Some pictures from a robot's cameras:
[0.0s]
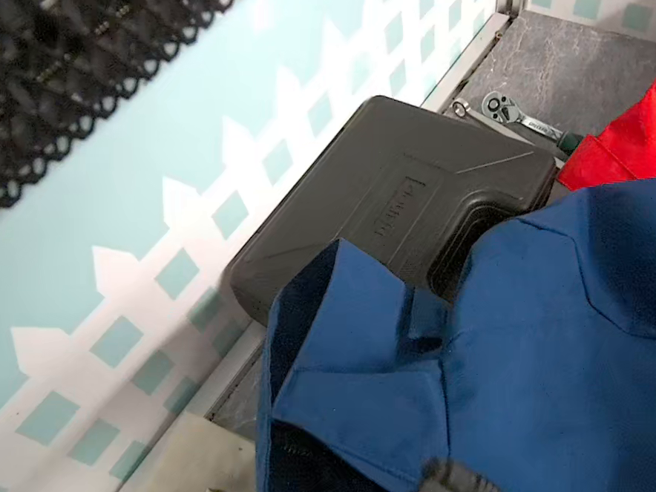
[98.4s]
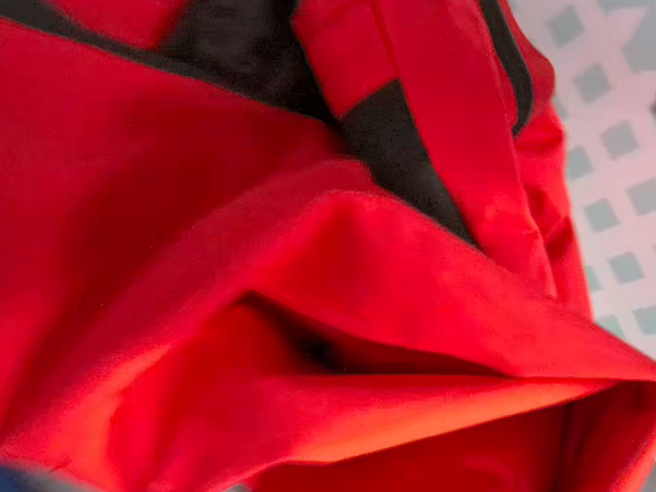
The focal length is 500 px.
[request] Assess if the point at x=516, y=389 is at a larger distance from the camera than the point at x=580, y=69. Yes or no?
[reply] no
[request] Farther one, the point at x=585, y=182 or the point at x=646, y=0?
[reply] point at x=585, y=182
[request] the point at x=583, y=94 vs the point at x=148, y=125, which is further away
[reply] point at x=583, y=94
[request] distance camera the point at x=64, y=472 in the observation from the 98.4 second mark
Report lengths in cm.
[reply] 18.6
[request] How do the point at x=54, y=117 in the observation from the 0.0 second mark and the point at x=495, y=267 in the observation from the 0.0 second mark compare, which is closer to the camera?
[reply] point at x=54, y=117 in the observation from the 0.0 second mark
